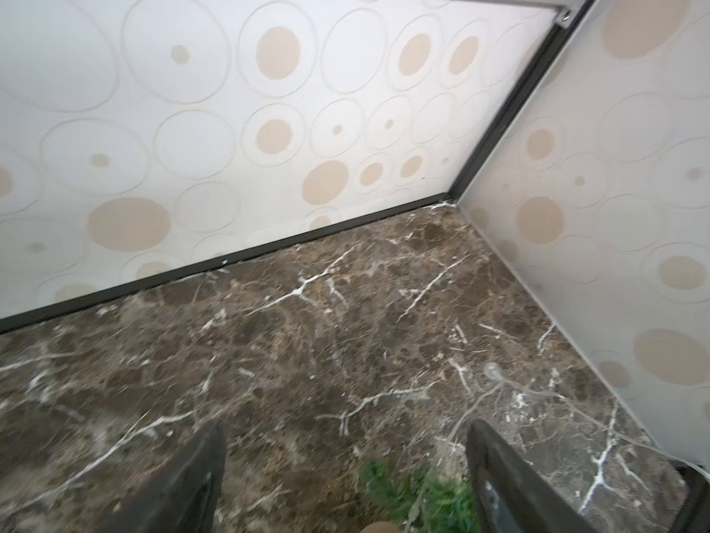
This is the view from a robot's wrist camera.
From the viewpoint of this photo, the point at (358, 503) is 16 inches away.
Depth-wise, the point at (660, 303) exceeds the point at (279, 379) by 4 inches.
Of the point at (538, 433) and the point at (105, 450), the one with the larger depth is the point at (538, 433).
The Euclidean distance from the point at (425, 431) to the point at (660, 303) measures 20 inches.
